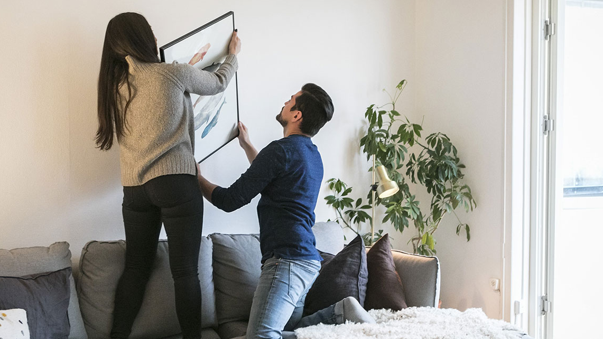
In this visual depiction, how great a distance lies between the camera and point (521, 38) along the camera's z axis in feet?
13.2

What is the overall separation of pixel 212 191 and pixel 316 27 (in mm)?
1501

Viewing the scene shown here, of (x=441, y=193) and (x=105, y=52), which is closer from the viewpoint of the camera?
(x=105, y=52)

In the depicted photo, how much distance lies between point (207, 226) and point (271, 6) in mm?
1276

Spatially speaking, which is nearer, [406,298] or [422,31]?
[406,298]

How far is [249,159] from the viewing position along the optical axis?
327 centimetres

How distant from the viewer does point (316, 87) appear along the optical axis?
2817mm

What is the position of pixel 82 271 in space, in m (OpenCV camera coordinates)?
(-0.90, 0.42, 2.70)

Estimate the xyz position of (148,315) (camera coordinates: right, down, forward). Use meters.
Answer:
(-0.63, 0.61, 2.74)

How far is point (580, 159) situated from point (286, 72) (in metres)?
1.91

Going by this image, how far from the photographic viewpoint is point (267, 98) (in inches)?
143

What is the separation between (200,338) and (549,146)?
2539 mm

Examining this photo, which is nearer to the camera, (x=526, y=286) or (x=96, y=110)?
(x=96, y=110)

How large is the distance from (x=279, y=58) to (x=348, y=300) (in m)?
1.51

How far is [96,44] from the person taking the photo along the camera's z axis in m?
3.01

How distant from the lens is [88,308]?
8.68 feet

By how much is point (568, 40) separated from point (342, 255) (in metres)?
2.14

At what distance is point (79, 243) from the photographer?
2.98 m

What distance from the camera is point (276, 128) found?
145 inches

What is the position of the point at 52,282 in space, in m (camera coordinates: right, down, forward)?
(-0.93, 0.42, 2.47)

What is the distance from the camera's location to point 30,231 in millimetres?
2851
